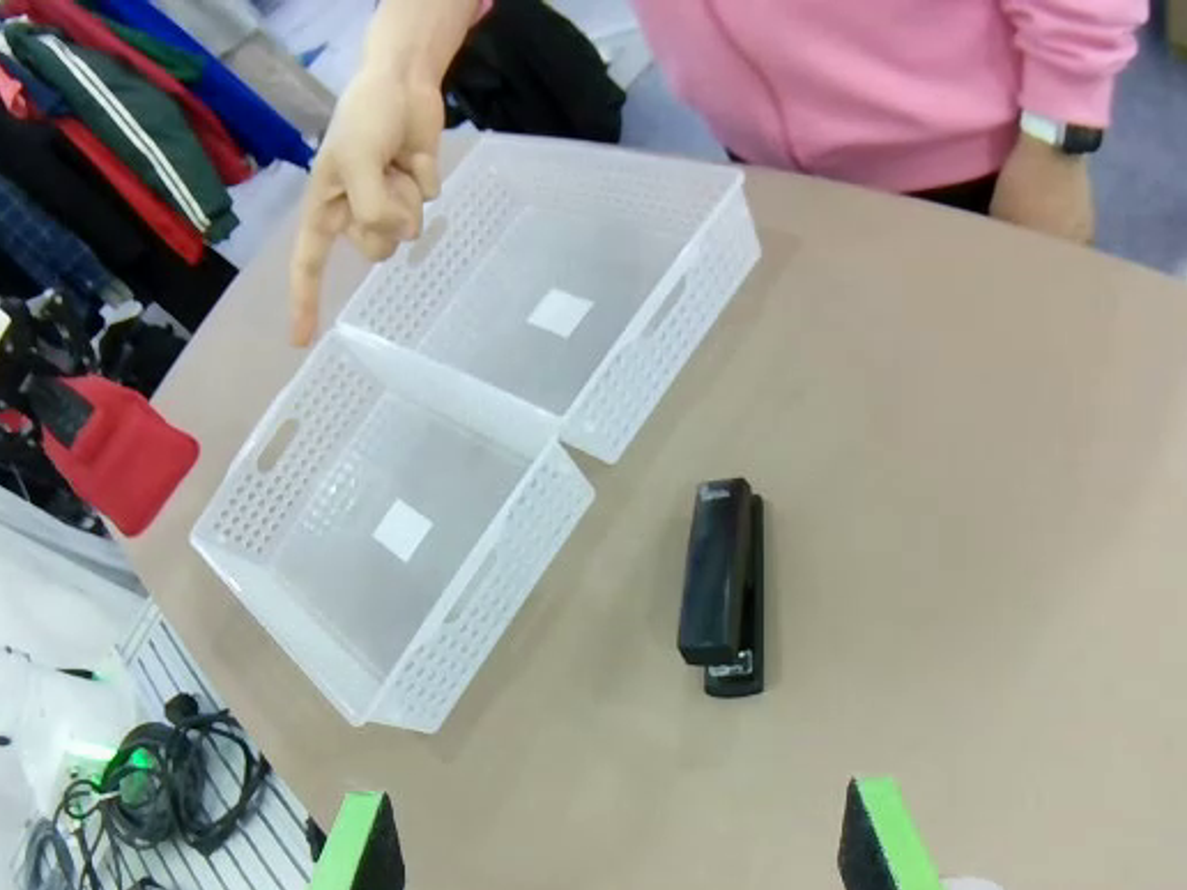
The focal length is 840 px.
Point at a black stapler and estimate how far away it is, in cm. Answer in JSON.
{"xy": [723, 615], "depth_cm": 41.2}
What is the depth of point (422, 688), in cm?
49.8
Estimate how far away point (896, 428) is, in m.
0.466
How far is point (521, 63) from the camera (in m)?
1.779
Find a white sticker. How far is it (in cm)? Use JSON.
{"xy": [557, 311], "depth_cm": 63.4}
